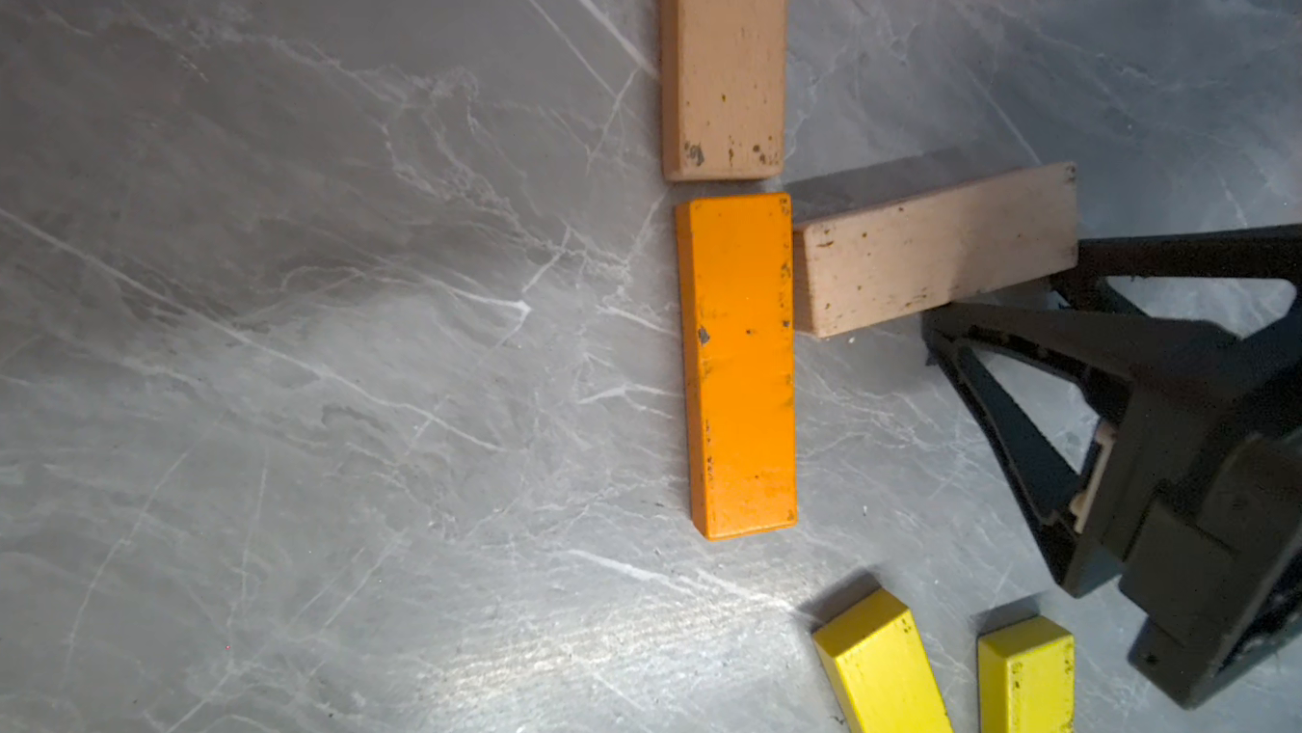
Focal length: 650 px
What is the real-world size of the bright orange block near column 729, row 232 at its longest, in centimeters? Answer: 8.6 cm.
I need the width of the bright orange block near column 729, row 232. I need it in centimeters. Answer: 3.0 cm.
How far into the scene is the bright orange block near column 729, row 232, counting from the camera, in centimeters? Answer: 16.7 cm.
